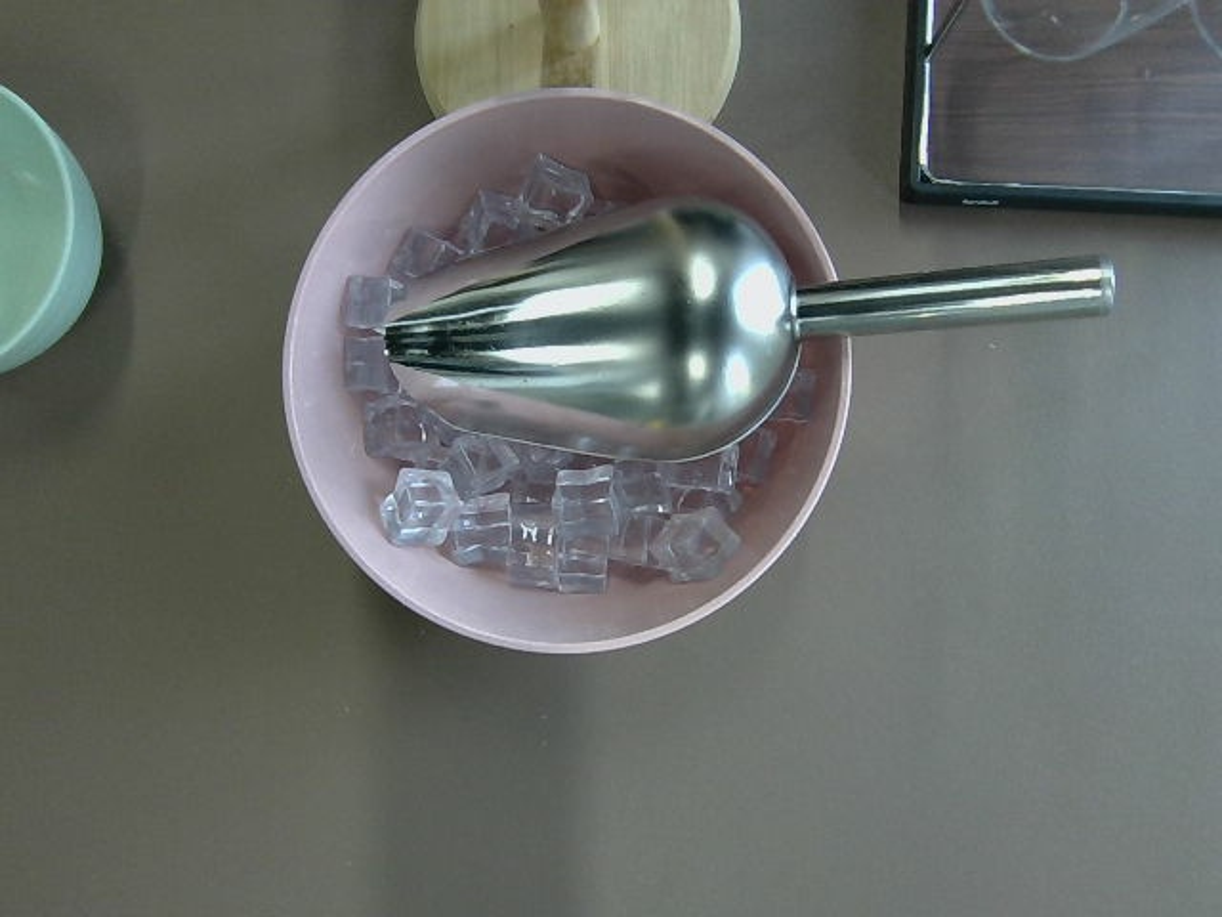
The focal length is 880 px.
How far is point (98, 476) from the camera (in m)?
0.416
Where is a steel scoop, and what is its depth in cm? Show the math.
Position in the image: (638, 333)
Edges: (713, 202), (778, 398)
Size in pixels = sqrt((778 - 713)^2 + (398 - 202)^2) = 206 px
Physical size: about 7.0 cm
Depth = focal length * physical size / size in pixels = 880 * 7.0 / 206 = 29.9 cm
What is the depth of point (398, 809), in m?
0.401
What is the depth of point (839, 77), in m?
0.411
